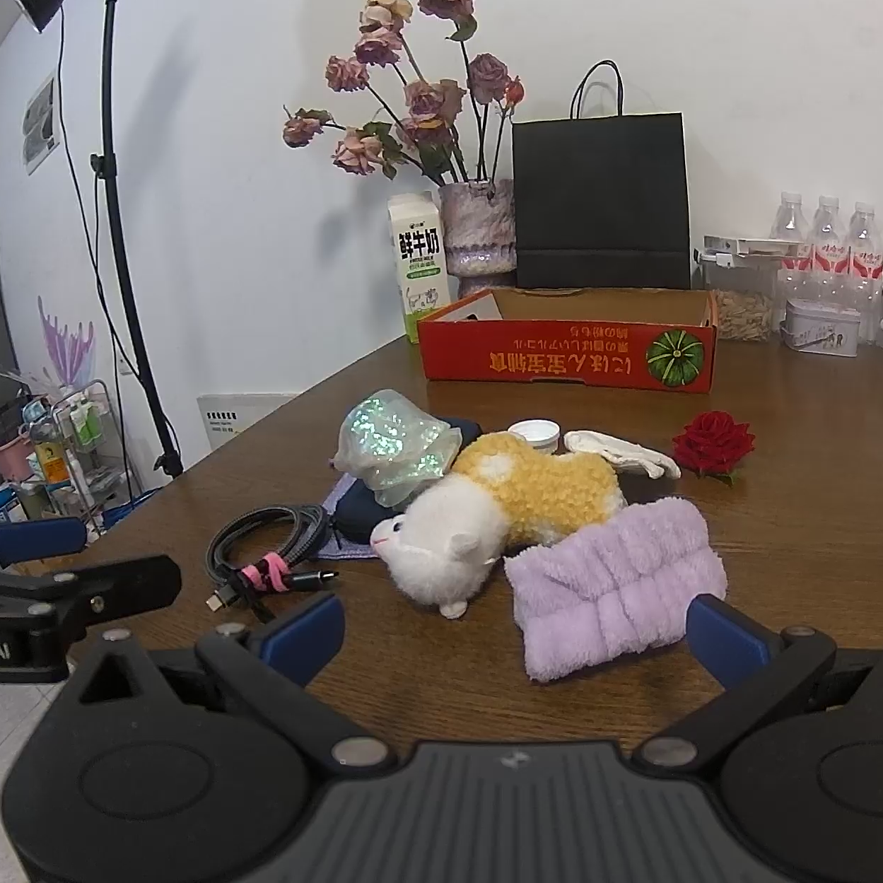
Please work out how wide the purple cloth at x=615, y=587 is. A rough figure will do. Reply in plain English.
It's about 5 cm across.
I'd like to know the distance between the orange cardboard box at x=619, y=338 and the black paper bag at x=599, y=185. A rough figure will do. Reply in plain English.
About 29 cm.
